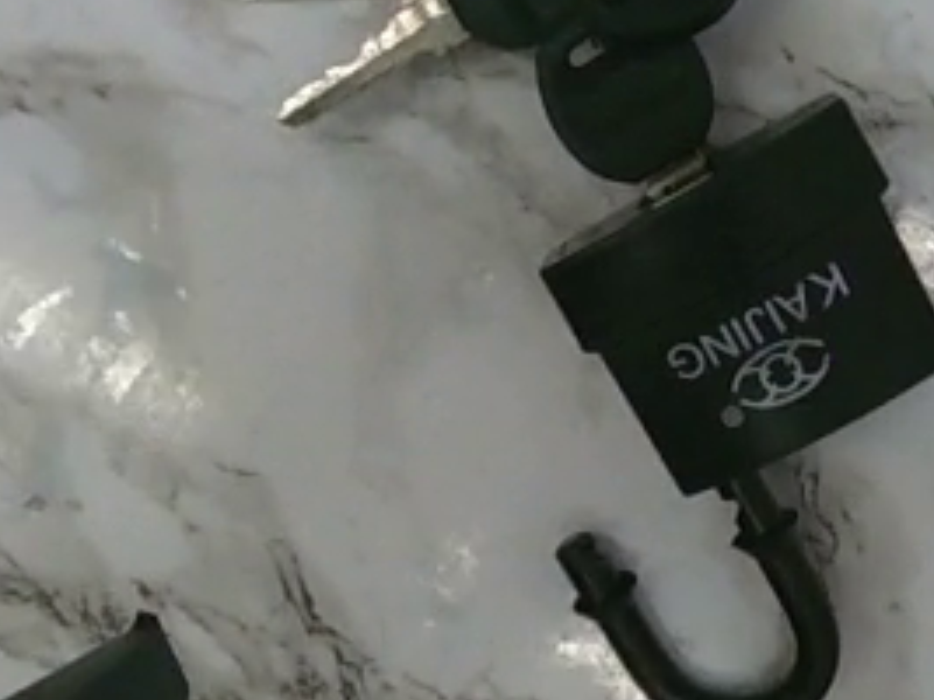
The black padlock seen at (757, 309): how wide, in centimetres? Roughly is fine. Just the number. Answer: 5
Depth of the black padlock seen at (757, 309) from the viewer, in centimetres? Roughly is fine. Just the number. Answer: 22
